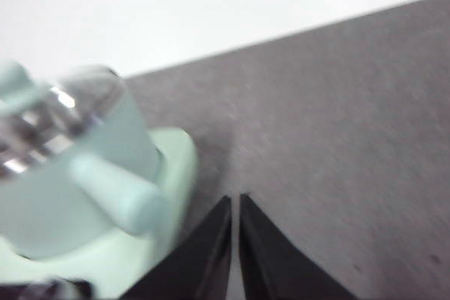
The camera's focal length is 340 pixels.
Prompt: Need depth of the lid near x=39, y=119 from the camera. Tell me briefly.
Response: In this image, the depth of the lid near x=39, y=119 is roughly 26.5 centimeters.

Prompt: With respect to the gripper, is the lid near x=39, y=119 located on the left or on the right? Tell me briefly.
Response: To reach the lid near x=39, y=119, the hand has to go left.

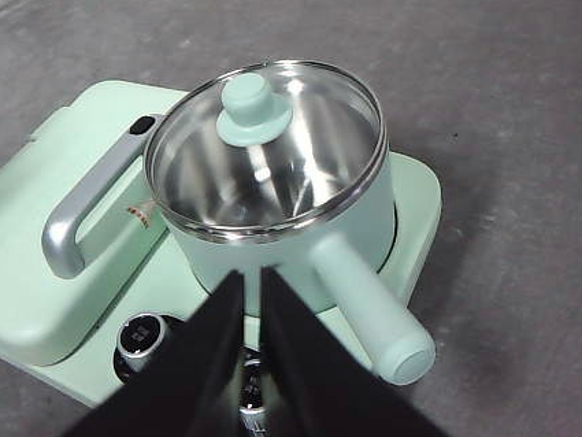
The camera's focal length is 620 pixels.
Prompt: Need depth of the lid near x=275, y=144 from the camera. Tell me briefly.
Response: In this image, the depth of the lid near x=275, y=144 is roughly 37.3 centimeters.

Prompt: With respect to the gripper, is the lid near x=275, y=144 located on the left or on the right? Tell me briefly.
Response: To reach the lid near x=275, y=144, the hand has to go right.

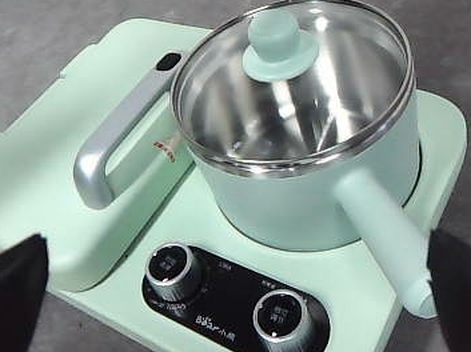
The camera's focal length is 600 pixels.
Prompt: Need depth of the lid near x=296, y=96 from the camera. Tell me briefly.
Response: In this image, the depth of the lid near x=296, y=96 is roughly 36.2 centimeters.

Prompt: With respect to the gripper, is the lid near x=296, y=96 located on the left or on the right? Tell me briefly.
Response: To reach the lid near x=296, y=96, the hand has to go right.

